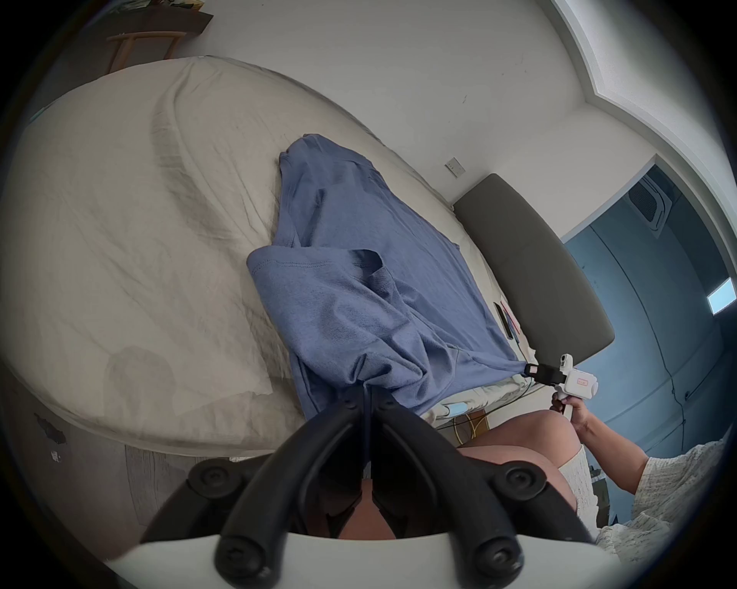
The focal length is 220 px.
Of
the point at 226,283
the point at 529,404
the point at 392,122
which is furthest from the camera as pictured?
the point at 392,122

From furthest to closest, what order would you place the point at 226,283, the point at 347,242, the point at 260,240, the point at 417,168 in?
the point at 417,168 > the point at 347,242 > the point at 260,240 > the point at 226,283

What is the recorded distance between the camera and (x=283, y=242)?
0.629 ft

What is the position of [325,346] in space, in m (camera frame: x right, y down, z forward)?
(-0.025, 0.031, 0.125)

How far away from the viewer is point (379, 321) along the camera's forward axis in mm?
156

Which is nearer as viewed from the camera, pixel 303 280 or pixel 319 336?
pixel 319 336

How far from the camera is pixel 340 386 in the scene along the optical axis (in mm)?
115

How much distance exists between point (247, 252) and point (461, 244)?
937 mm

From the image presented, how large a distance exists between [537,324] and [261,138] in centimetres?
136.4

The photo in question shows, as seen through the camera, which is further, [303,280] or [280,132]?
[280,132]

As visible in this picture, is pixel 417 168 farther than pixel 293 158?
Yes

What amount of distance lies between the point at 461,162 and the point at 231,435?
1.87 metres

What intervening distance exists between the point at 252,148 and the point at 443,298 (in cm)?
40.9

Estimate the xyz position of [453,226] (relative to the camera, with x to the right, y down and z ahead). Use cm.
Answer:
(43.8, -35.8, 103.9)

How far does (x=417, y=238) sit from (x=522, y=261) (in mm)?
1040

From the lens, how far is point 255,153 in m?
0.24

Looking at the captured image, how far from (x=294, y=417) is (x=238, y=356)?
0.06 metres

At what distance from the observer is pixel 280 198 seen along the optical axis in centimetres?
22.9

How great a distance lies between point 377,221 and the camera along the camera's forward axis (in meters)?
0.36

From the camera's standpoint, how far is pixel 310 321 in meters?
0.13

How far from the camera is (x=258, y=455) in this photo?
0.315 feet

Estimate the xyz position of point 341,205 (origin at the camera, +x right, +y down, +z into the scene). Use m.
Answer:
(-0.039, -0.129, 0.296)

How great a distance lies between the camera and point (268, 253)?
0.15m
